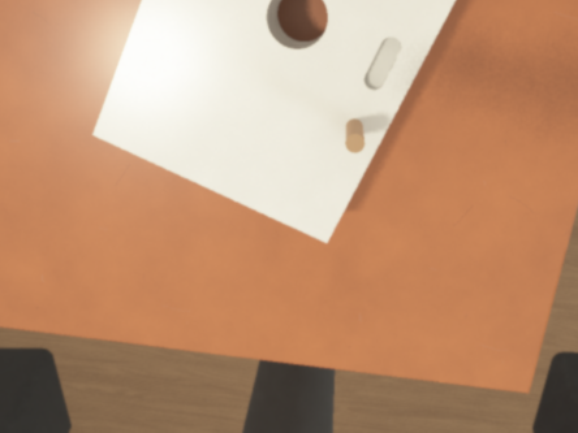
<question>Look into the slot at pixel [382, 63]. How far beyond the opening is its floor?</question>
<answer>0.6 cm.</answer>
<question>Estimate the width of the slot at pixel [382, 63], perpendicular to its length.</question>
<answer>1.0 cm.</answer>
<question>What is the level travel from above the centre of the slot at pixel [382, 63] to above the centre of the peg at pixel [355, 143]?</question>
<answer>3.3 cm.</answer>
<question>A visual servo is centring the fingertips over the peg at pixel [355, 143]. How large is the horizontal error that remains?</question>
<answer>1.1 cm.</answer>
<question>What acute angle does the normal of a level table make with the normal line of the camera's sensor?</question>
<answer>22°.</answer>
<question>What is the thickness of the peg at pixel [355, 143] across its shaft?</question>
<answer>0.9 cm.</answer>
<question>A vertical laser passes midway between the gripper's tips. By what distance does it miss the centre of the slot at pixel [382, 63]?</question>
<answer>3.6 cm.</answer>
